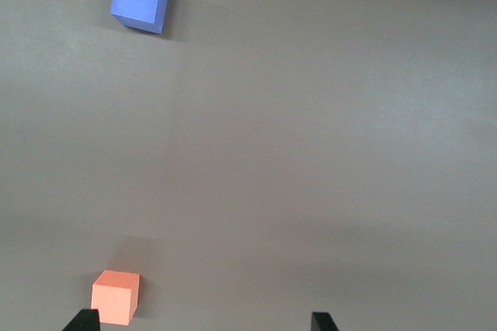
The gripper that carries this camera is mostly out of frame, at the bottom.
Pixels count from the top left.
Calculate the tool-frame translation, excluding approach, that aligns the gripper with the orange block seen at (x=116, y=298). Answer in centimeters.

It's 16.6 cm left and 15.6 cm down in the gripper's frame.

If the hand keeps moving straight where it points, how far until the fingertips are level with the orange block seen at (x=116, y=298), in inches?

14.9 in.

